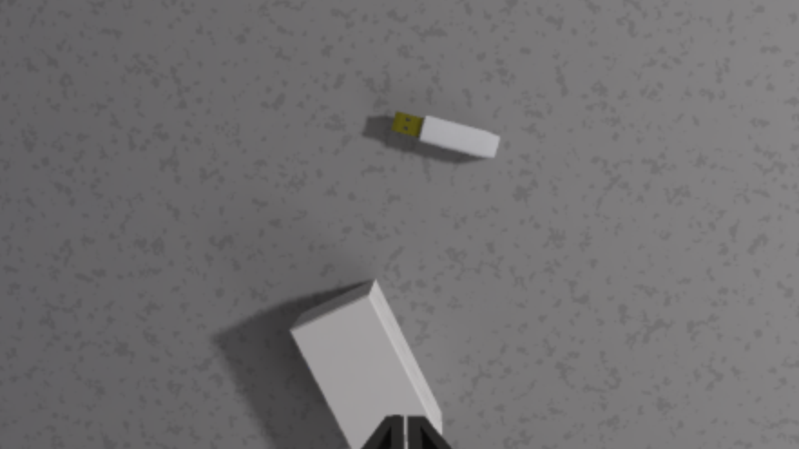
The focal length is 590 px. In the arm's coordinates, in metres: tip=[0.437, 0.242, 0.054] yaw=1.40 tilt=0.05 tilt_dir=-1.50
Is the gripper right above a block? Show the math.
Block: pixel (363, 364)
Going straight down, the gripper lands at: (414, 305)
Error right in the image ≈ -0.020 m
Error up in the image ≈ -0.018 m
Image right, in the arm's axes = (cos(yaw), sin(yaw)) = (cos(1.40), sin(1.40)) = (0.170, 0.985)
Image up, in the arm's axes = (-sin(yaw), cos(yaw)) = (-0.985, 0.170)
Move = error right · image right + error up · image up = -0.020 · (0.170, 0.985) + (-0.018) · (-0.985, 0.170) = (0.014, -0.023) m
Goal = tip + move = (0.437, 0.242) + (0.014, -0.023) = (0.451, 0.219) m
Distance to move = √(0.014² + (-0.023)²) = 0.027 m
Lined up (within 0.02 m)? 0.027 ≥ 0.02, so no
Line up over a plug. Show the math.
Plug: pixel (446, 134)
Going straight down, the gripper lands at: (414, 305)
Error right in the image ≈ 0.013 m
Error up in the image ≈ 0.075 m
Image right, in the arm's axes = (cos(yaw), sin(yaw)) = (cos(1.40), sin(1.40)) = (0.170, 0.985)
Image up, in the arm's axes = (-sin(yaw), cos(yaw)) = (-0.985, 0.170)
Move = error right · image right + error up · image up = 0.013 · (0.170, 0.985) + 0.075 · (-0.985, 0.170) = (-0.072, 0.026) m
Goal = tip + move = (0.437, 0.242) + (-0.072, 0.026) = (0.365, 0.268) m
Distance to move = √((-0.072)² + 0.026²) = 0.077 m
Lined up to begin with (within 0.02 m)? 0.077 ≥ 0.02, so no
